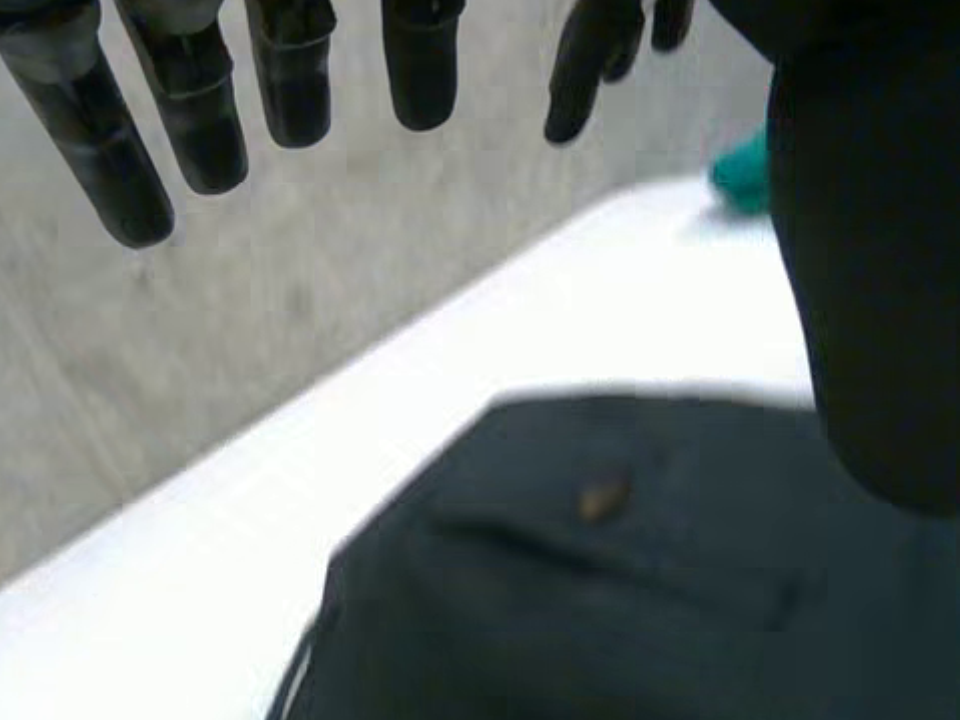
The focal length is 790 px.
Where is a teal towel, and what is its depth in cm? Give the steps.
Pixel: (738, 175)
Edge pixels: (739, 145), (739, 211)
Apparent size = 211 − 145 = 66 px
True size ≈ 5.3 cm
Depth = focal length × true size / apparent size = 790 × 5.3 / 66 = 63.4 cm
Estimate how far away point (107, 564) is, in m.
0.54
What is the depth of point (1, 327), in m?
0.57
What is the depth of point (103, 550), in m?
0.57
